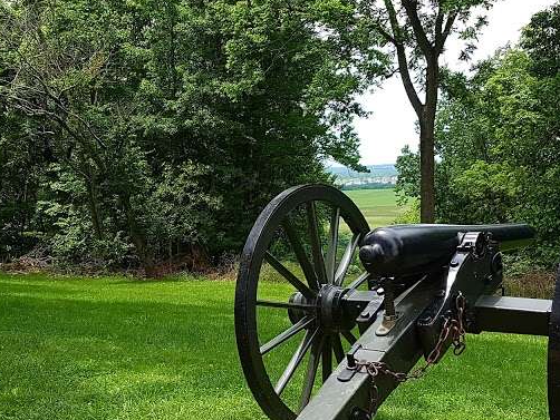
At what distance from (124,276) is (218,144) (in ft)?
16.2

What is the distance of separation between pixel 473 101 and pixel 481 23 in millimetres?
2326

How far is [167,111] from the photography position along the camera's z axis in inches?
857

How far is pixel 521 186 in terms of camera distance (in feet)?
64.5

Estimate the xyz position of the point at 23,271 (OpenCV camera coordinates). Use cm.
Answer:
(-772, 186, 2212)

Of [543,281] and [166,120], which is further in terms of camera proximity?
[166,120]

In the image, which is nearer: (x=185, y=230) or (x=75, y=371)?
(x=75, y=371)

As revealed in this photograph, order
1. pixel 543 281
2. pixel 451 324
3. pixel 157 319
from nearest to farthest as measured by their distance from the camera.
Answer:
pixel 451 324
pixel 157 319
pixel 543 281

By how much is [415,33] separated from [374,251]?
17.6 metres

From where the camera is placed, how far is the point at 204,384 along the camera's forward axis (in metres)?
6.44

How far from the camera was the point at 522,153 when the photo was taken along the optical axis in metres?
19.0

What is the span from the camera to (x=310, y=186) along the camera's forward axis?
170 inches

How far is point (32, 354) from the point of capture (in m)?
7.48

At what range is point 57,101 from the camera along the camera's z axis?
20.4 meters

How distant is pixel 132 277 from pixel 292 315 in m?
16.1

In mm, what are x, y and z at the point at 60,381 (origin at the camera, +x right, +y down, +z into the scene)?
(-1936, 1518, 6412)

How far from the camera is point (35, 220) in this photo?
23.6m

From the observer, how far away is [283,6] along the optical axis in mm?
21652

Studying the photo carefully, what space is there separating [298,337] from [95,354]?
255 centimetres

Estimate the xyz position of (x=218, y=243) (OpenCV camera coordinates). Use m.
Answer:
(-1.82, 1.00, 21.68)

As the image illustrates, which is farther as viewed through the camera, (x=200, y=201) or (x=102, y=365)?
(x=200, y=201)

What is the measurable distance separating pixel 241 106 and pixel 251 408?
17.2m

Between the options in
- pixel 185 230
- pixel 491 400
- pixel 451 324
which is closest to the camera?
pixel 451 324
